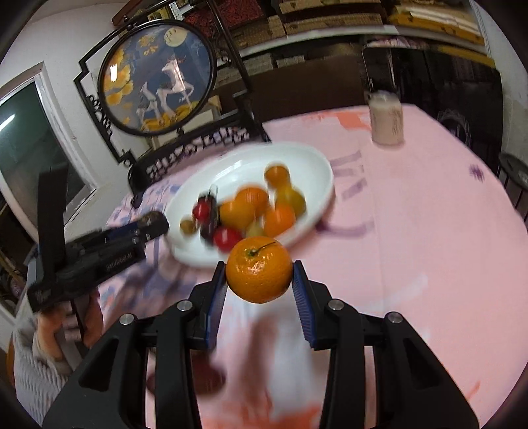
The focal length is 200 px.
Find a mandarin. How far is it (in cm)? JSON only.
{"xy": [259, 269], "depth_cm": 10.1}
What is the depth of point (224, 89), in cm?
103.6
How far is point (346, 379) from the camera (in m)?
0.039
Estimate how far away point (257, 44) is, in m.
0.807
